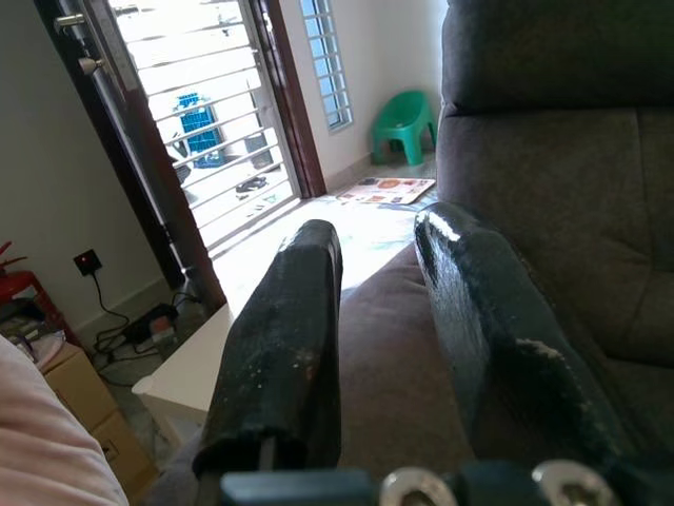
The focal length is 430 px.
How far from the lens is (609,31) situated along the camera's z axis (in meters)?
0.49

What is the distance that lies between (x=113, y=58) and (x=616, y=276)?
3.251ft

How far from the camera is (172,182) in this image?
0.99 meters

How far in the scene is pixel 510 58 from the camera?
56.8cm

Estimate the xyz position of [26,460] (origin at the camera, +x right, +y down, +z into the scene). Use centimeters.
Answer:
(-17.4, 12.2, 23.8)

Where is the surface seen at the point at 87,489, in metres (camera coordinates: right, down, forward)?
(-0.148, 0.148, 0.253)

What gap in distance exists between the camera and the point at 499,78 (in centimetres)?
58.7

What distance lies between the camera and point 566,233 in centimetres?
55.0

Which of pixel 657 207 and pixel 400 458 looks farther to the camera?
pixel 657 207

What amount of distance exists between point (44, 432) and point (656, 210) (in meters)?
0.63

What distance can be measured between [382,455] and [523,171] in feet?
1.36

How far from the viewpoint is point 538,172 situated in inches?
22.24

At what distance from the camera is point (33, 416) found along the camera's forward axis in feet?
0.82

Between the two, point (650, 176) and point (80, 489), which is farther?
point (650, 176)

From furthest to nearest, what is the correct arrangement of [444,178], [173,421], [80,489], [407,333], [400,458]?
[173,421] → [444,178] → [407,333] → [400,458] → [80,489]

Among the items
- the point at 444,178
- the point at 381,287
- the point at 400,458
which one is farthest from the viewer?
the point at 444,178

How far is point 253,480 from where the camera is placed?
2.13 inches

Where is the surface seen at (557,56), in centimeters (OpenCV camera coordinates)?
(28.2, -23.7, 53.2)

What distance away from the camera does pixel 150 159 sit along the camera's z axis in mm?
964

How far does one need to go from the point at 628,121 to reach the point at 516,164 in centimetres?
13.4

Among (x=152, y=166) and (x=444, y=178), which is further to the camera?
(x=152, y=166)

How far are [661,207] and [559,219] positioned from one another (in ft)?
0.35

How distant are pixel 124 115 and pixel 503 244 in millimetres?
1071
